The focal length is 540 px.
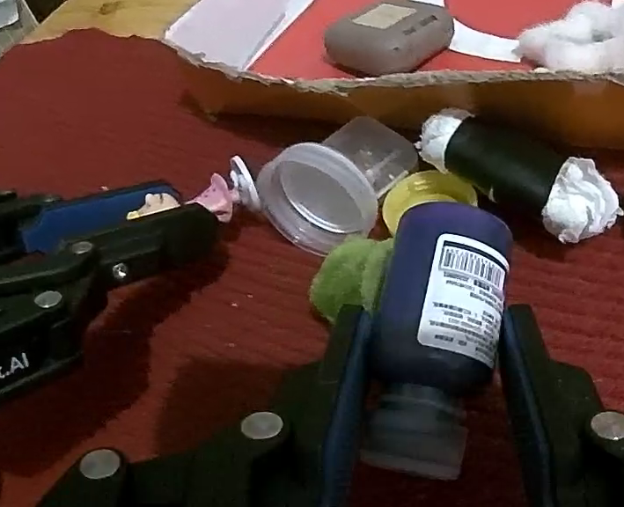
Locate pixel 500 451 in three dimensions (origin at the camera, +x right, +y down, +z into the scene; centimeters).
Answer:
(4.6, 5.3, 12.9)

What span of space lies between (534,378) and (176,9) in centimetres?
39.8

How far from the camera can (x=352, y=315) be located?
114 mm

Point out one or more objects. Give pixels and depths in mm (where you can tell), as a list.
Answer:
- dark blue bottle (443, 318): 103 mm
- clear plastic cup (322, 199)
- yellow lid (428, 194)

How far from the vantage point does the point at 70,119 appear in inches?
13.12

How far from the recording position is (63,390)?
0.199 meters

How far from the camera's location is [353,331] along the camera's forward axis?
10.9 cm

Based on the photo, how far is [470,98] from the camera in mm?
152

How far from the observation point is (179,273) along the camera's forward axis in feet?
0.690

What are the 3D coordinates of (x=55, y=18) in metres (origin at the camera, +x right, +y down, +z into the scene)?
(-0.306, -0.247, 0.529)

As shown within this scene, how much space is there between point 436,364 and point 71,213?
0.133 meters

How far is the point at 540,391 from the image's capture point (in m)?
0.086

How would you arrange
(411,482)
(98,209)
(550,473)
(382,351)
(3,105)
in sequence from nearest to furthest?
(550,473)
(382,351)
(411,482)
(98,209)
(3,105)

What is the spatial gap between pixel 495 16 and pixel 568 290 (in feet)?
0.510

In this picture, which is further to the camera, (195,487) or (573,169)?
(573,169)

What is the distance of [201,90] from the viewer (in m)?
0.245

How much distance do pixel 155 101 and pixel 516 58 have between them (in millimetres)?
201

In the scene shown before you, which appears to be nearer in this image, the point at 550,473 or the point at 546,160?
the point at 550,473
